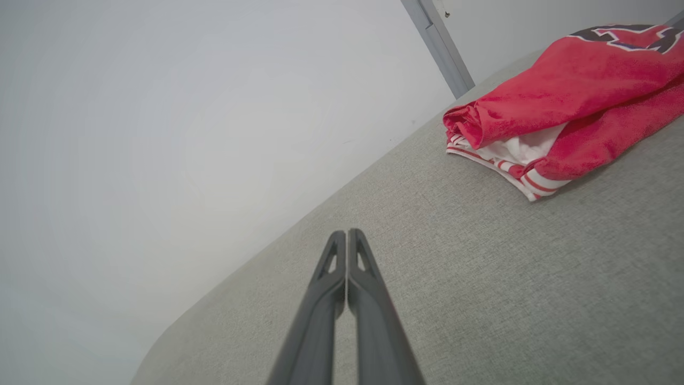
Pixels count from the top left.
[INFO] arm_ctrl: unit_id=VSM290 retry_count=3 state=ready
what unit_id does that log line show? The unit_id in the log line is VSM290.
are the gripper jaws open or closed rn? The gripper is closed, with its two fingertips almost touching.
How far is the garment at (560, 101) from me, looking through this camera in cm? 20.7 cm
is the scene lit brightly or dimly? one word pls Brightly
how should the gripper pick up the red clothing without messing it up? Pinch several layers of the fabric together and lift slowly so it doesn't unfold or drag.
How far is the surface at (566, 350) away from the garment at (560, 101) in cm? 18.2 cm
